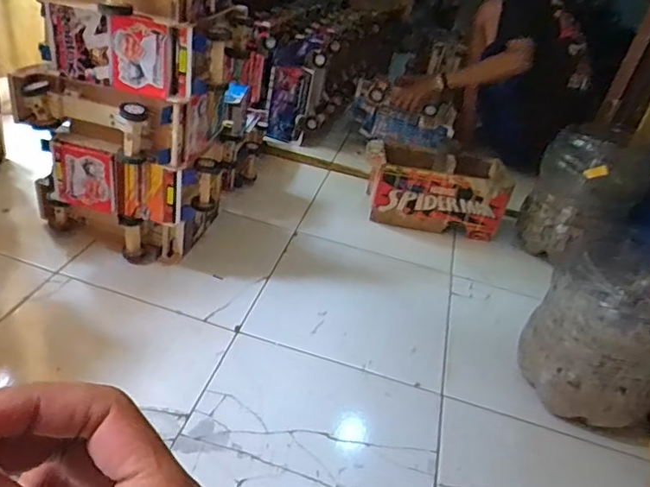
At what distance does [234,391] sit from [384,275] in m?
0.441

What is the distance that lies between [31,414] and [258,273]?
101.3cm

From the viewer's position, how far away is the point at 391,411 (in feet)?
3.118

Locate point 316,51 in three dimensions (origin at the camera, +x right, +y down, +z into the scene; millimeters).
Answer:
(-24, -536, 1510)

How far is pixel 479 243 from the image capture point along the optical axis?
55.19 inches

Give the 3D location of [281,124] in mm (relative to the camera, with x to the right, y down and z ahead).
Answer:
(-132, -357, 1623)

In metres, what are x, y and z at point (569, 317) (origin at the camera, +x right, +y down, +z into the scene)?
(0.382, 0.116, 0.873)

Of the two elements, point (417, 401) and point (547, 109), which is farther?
point (547, 109)

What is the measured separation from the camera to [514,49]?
4.892 feet

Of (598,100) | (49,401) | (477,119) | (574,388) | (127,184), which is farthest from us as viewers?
(477,119)

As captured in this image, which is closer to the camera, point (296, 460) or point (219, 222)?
point (296, 460)

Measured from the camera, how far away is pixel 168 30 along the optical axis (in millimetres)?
853

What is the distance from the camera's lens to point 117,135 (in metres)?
0.959

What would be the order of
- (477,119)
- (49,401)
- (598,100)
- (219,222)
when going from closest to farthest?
(49,401) → (219,222) → (598,100) → (477,119)

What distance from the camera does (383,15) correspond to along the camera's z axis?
2.191 metres

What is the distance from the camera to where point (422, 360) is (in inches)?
40.60

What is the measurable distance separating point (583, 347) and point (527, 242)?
476 millimetres

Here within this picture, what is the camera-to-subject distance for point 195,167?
1051mm

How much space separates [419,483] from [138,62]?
2.635 feet

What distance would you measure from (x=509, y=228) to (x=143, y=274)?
35.86 inches

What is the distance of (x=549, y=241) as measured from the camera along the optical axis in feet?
4.247

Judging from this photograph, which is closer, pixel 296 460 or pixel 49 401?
pixel 49 401

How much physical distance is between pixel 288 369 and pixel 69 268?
1.648 feet
